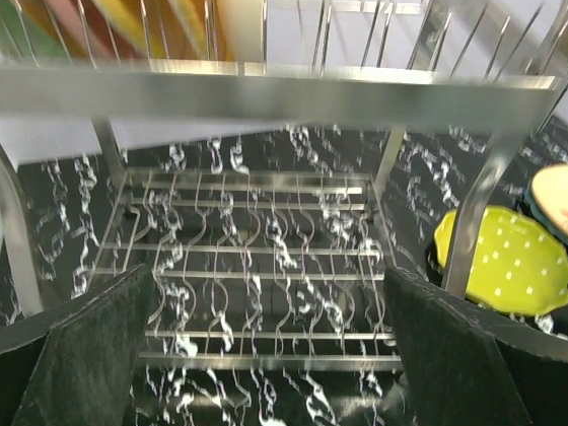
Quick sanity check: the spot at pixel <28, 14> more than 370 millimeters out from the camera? No
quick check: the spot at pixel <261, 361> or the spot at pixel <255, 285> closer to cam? The spot at pixel <261, 361>
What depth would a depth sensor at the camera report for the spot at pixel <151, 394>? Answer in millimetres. 438 millimeters
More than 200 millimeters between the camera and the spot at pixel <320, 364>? Yes
